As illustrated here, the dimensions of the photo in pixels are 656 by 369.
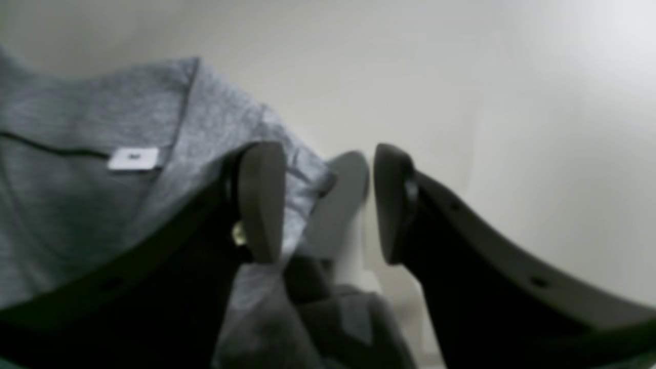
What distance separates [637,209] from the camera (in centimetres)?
11.2

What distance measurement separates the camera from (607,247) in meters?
0.12

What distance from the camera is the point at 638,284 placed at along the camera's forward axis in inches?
4.49

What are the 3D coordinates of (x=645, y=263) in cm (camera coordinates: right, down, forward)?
(13.0, 3.2, 11.3)

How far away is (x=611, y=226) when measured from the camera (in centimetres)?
11.5

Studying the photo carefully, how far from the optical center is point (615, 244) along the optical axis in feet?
0.38

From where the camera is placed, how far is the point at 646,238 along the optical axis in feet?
0.37

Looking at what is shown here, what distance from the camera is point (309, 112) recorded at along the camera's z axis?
126 mm

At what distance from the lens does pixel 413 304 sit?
0.418ft

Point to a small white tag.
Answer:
[134,158]

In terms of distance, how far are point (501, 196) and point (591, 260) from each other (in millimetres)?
45

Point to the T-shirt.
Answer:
(102, 204)

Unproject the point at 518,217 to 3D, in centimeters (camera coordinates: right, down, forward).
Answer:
(8.2, 1.4, 12.0)
